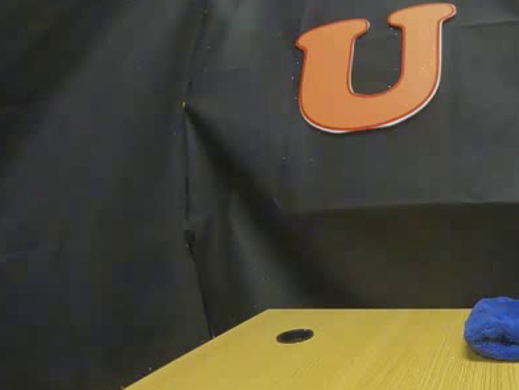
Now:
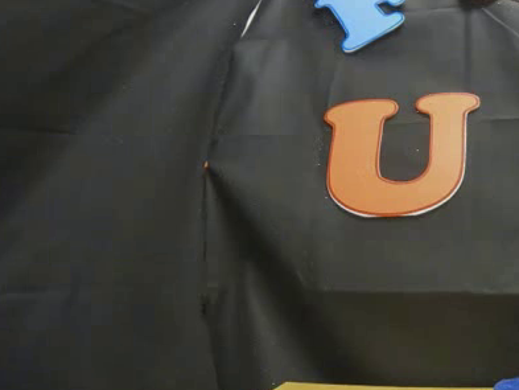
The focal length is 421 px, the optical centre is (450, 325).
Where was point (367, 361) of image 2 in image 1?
[351, 282]
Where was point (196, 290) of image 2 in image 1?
[181, 227]
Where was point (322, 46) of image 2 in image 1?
out of view
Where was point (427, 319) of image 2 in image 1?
[405, 237]
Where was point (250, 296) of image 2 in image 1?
[234, 228]
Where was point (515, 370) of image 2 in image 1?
[499, 288]
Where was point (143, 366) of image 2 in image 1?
[131, 307]
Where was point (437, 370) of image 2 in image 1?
[420, 293]
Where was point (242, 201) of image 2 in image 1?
[220, 134]
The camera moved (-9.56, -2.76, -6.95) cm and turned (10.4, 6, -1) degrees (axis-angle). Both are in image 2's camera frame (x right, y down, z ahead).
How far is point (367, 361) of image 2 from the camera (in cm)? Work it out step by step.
Match in image 1: (351, 282)
Lens distortion: too large to triangulate
Estimated depth ≈ 74.7 cm
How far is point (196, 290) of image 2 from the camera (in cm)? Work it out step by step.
Match in image 1: (181, 227)
Lens distortion: too large to triangulate
Estimated depth ≈ 75.0 cm
